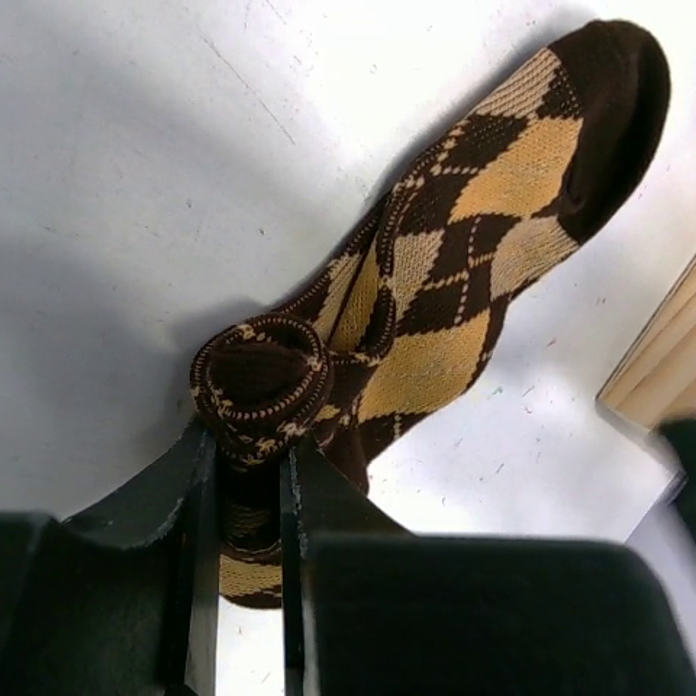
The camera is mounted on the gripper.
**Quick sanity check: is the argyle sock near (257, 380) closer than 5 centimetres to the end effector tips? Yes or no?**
Yes.

